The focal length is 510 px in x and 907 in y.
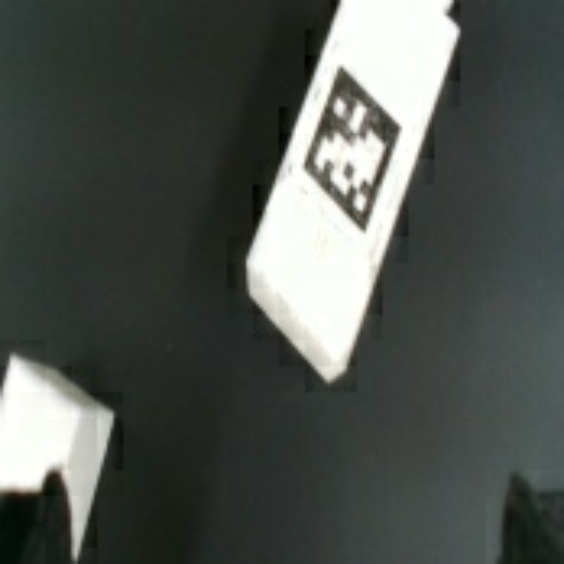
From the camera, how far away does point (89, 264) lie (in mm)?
163

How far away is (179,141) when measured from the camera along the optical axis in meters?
0.169

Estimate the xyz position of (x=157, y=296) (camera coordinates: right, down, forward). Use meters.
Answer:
(-0.040, 0.003, 0.163)

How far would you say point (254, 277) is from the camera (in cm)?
13.8

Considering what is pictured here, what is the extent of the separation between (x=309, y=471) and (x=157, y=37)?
0.096 meters

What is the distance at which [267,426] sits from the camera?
6.33 inches

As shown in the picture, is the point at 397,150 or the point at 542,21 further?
the point at 542,21

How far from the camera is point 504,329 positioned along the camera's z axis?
0.548ft

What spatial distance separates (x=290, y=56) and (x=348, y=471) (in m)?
0.079

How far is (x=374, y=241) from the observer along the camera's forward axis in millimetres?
138

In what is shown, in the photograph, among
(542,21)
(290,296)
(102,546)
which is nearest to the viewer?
(290,296)

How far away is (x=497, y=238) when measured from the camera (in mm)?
170

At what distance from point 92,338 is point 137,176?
3.3cm

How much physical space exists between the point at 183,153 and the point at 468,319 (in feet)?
0.319

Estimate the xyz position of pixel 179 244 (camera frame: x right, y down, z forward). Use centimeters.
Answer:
(-3.3, -0.7, 16.5)

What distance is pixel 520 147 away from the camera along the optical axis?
0.568ft

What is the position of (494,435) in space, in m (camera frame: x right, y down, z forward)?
(0.066, 0.027, 0.164)

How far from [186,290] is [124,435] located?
32 millimetres

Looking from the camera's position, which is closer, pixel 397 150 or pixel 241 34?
pixel 397 150

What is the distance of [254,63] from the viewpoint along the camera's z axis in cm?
17.2

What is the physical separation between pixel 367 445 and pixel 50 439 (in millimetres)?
92

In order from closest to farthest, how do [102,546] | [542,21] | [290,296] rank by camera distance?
[290,296] → [102,546] → [542,21]

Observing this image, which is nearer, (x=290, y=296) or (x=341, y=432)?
(x=290, y=296)
